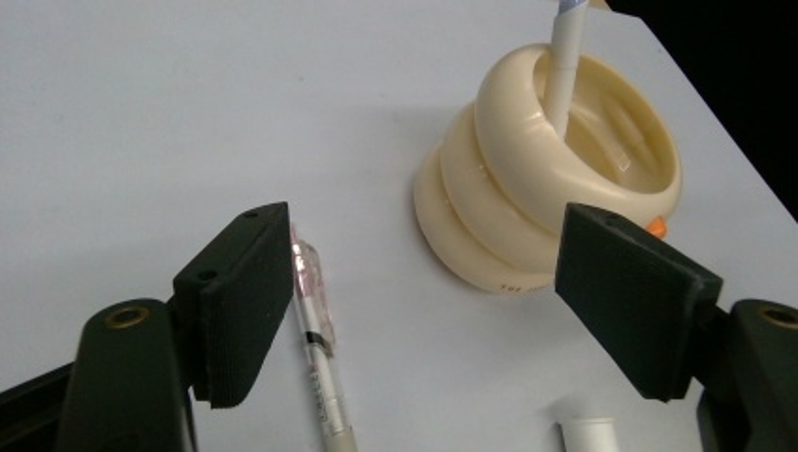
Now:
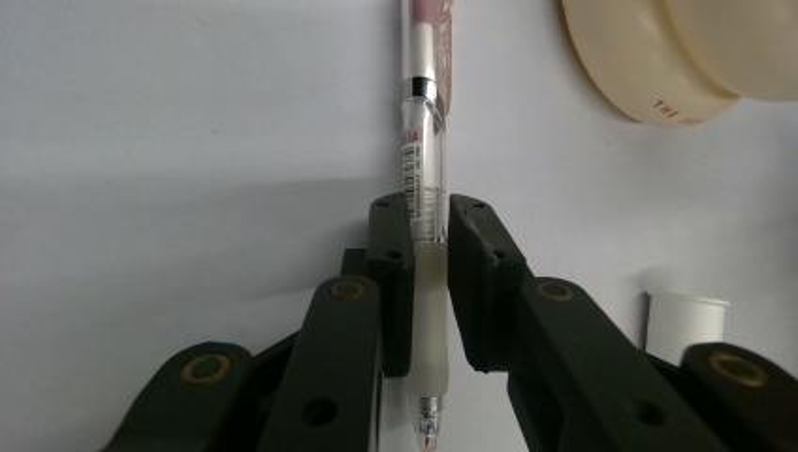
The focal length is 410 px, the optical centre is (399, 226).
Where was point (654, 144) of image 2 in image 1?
[532, 301]
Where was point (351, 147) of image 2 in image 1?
[293, 375]
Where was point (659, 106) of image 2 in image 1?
[505, 287]
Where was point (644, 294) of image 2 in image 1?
[556, 424]
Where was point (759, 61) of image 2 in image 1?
[538, 258]
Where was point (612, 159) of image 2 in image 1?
[498, 324]
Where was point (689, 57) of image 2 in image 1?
[505, 258]
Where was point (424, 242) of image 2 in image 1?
[348, 429]
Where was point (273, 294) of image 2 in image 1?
out of view
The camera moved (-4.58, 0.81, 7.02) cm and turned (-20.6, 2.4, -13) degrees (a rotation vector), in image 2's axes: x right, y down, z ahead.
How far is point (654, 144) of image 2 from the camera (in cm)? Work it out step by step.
In image 1: (532, 301)
Lens distortion: small
With the camera's turn undone = (532, 301) rotated by (20.6, -2.4, 13) degrees = (509, 179)
Parallax in x = 509 − 654 = -145 px
Pixels from centre = 509 − 399 = 110 px
Depth = (focal length × move right − pixels from centre × move ahead) / parallax = (410 × (-4.58) − 110 × 7.02) / (-145) = (-1877.8 − 772.2) / (-145) = -2650 / (-145) = 18.3 cm
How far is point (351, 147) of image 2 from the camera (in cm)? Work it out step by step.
In image 1: (293, 375)
Lens distortion: small
With the camera's turn undone = (293, 375) rotated by (20.6, -2.4, 13) degrees = (267, 196)
Parallax in x = 267 − 351 = -84 px
Pixels from centre = 267 − 399 = -132 px
Depth = (focal length × move right − pixels from centre × move ahead) / parallax = (410 × (-4.58) − (-132) × 7.02) / (-84) = (-1877.8 − (-926.64)) / (-84) = -951.16 / (-84) = 11.3 cm
